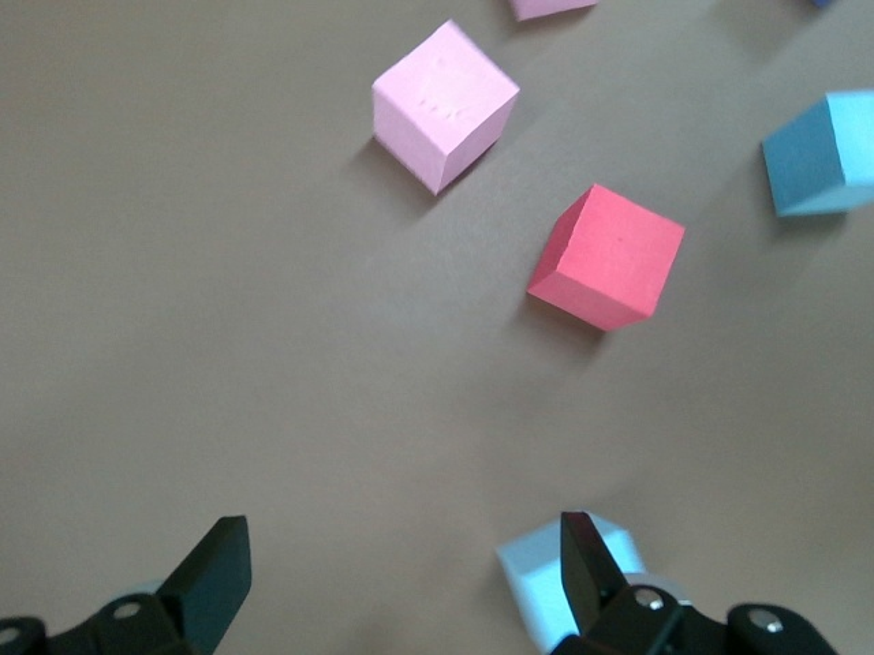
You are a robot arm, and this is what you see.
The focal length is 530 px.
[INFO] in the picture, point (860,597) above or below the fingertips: below
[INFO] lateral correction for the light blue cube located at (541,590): right
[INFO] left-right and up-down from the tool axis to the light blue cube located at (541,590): right by 0.064 m; down by 0.086 m
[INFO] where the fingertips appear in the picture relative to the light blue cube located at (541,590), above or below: above
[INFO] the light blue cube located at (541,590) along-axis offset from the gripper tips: 0.097 m
